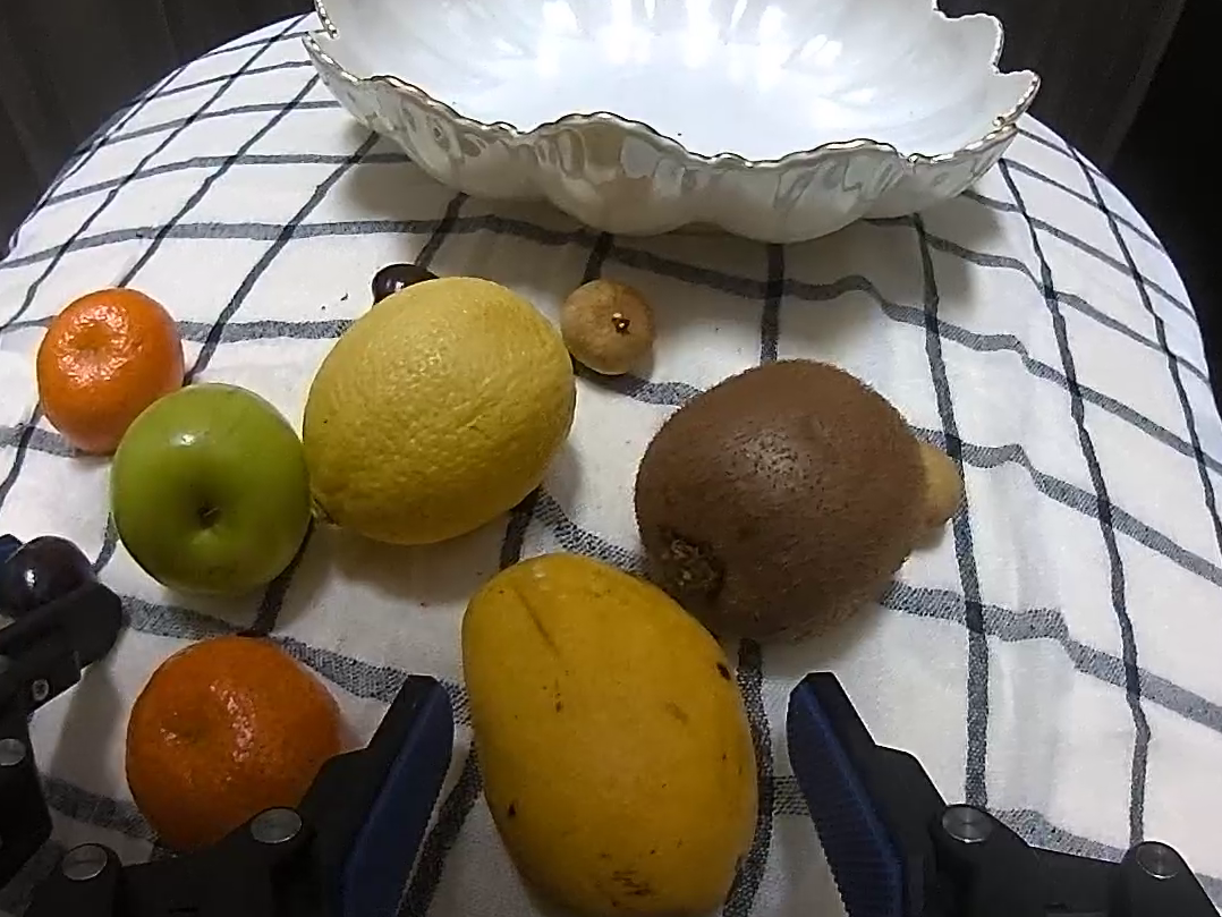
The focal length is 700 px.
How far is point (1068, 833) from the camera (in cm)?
12.8
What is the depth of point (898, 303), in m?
0.215
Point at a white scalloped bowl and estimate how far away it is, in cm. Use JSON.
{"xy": [677, 65], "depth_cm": 29.8}
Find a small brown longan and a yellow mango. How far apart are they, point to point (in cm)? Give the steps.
Small brown longan: at (609, 328), depth ~ 17.8 cm
Yellow mango: at (614, 739), depth ~ 10.5 cm
Difference in the image plane ~ 8.2 cm
Depth difference = 17.8 - 10.5 = 7.3 cm
Total distance = sqrt(difference in the image plane**2 + depth difference**2) = sqrt(8.2**2 + 7.3**2) = 11.0 cm
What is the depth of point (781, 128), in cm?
27.0
